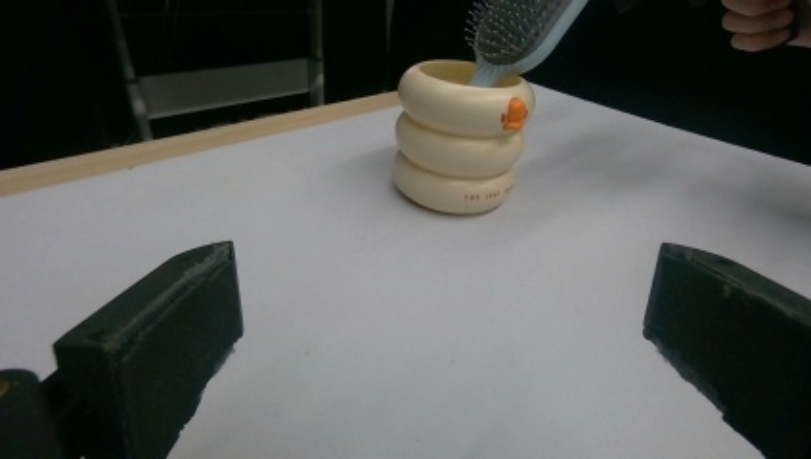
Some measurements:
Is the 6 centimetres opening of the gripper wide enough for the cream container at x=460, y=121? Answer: no
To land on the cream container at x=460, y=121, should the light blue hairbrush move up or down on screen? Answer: down
